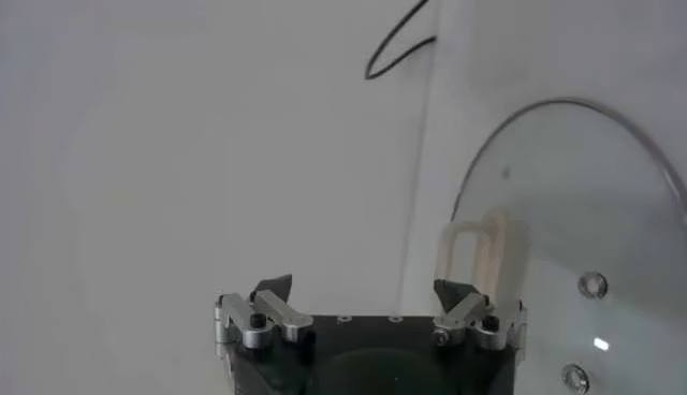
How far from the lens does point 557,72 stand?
0.278 metres

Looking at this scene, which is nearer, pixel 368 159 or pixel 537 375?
pixel 537 375

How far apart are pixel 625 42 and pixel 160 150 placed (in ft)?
1.909

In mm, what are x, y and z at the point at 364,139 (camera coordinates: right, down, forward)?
(32, -101, 595)

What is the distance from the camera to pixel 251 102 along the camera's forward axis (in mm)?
566

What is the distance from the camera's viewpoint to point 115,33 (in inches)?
20.82

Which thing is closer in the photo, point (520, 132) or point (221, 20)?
point (520, 132)

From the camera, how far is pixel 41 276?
0.566 m

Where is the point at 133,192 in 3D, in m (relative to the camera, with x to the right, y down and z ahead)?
(-0.340, -0.010, 0.564)

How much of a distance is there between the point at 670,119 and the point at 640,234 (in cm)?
6.2

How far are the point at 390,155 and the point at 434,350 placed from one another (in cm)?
47.8

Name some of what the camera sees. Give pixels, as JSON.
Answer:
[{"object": "glass lid", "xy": [585, 205]}]

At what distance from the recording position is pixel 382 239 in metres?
0.608

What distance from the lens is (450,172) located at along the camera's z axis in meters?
0.463

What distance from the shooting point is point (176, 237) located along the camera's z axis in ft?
1.901

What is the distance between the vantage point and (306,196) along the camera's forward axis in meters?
0.593

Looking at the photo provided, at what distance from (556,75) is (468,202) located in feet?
0.498

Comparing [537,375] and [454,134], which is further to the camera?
[454,134]
